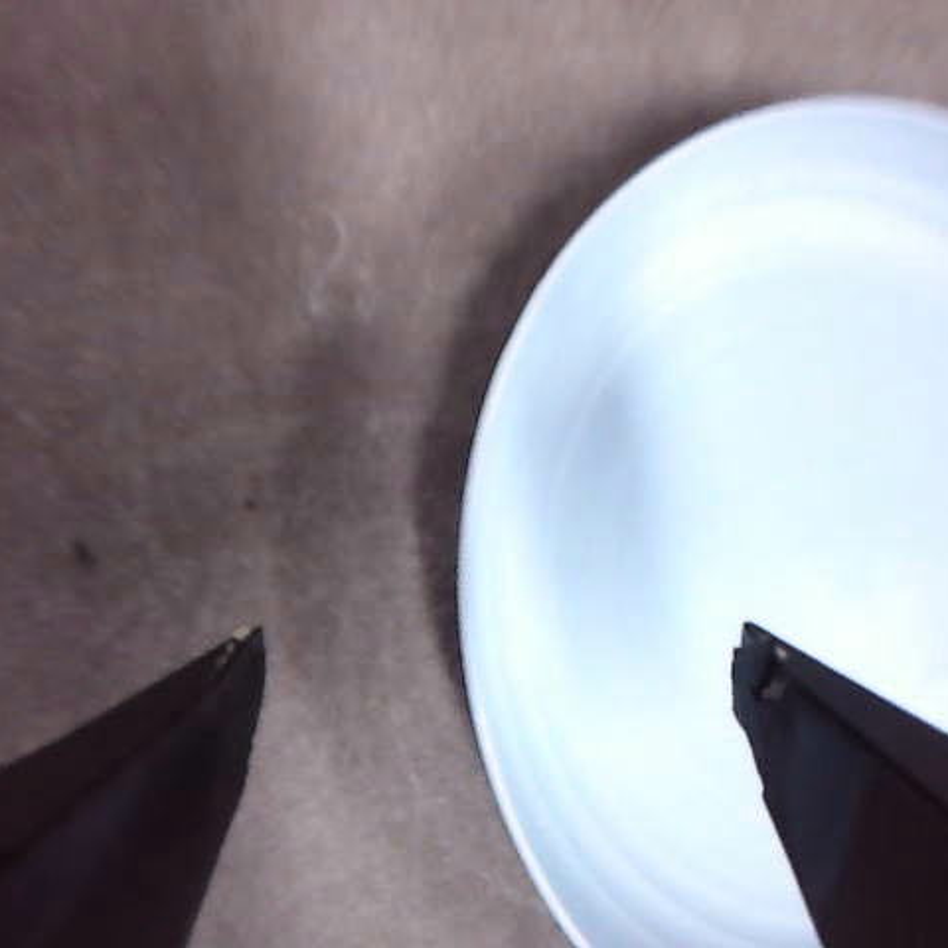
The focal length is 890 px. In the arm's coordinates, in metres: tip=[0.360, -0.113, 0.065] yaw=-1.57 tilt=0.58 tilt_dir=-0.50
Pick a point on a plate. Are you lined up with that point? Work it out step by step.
Plate: at (804, 395)
Where the gripper would land: (423, 667)
Offset right in the picture ~ 0.085 m
Offset up in the picture ~ 0.058 m
Picture right, in the arm's axes = (cos(yaw), sin(yaw)) = (cos(-1.57), sin(-1.57)) = (0.001, -1.000)
Picture up, in the arm's axes = (-sin(yaw), cos(yaw)) = (1.000, 0.001)
Move = offset right * picture right + offset up * picture up = 0.085 * (0.001, -1.000) + 0.058 * (1.000, 0.001) = (0.058, -0.085) m
Target = tip + move = (0.360, -0.113) + (0.058, -0.085) = (0.418, -0.198) m
Length of the move = sqrt(0.058**2 + (-0.085)**2) = 0.103 m
Lined up (within 0.02 m)? 0.103 >= 0.02, so no
